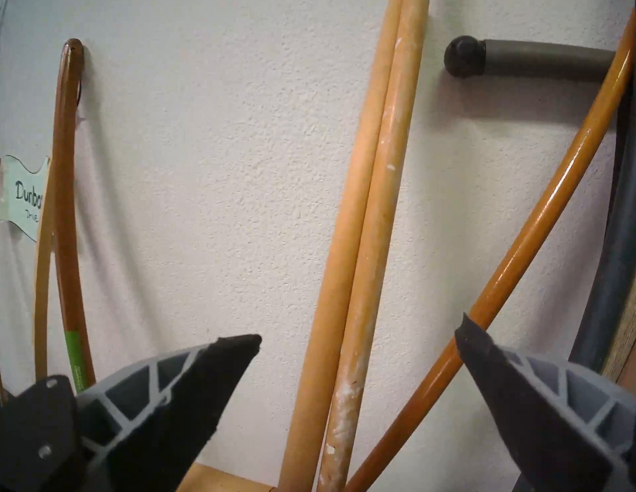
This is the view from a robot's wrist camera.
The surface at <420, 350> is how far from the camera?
I'd estimate 16.0 inches.
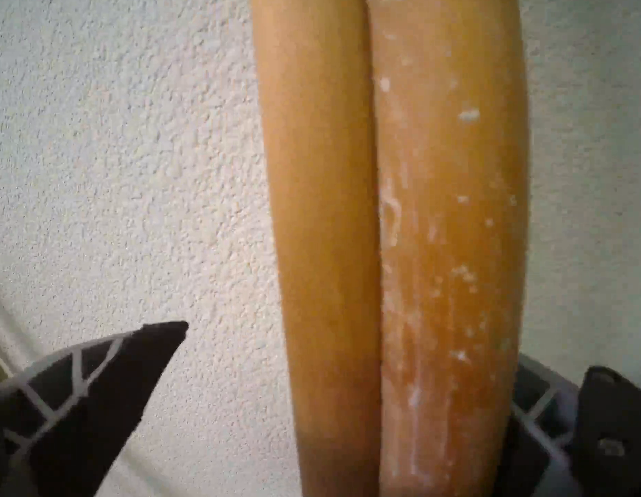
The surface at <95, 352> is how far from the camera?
I'd estimate 2.9 inches.
